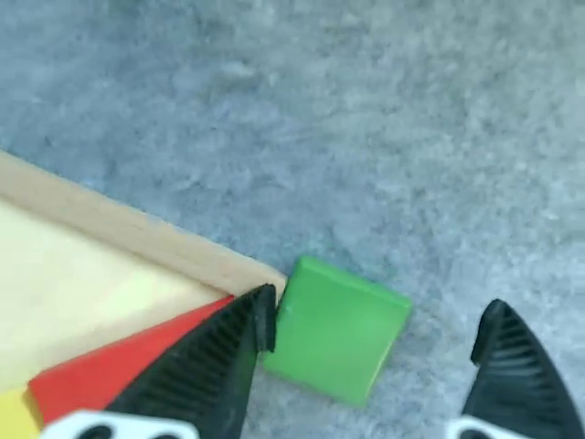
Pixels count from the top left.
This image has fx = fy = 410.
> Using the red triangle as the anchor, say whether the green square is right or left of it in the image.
right
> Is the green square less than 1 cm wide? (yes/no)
no
